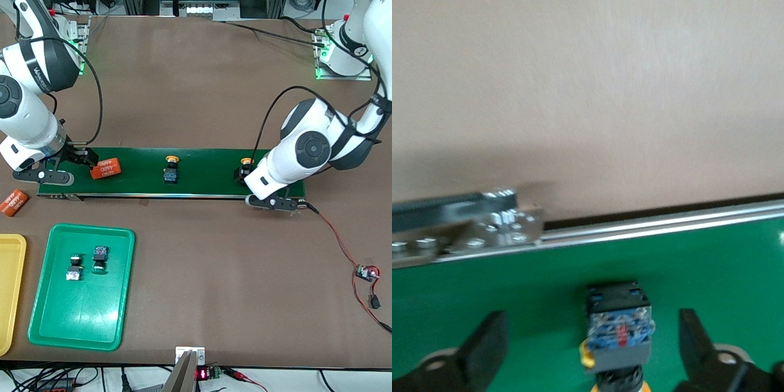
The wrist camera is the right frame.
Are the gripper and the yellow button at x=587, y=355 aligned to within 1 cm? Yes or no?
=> no
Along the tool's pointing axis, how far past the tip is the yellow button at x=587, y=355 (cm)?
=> 1.5 cm
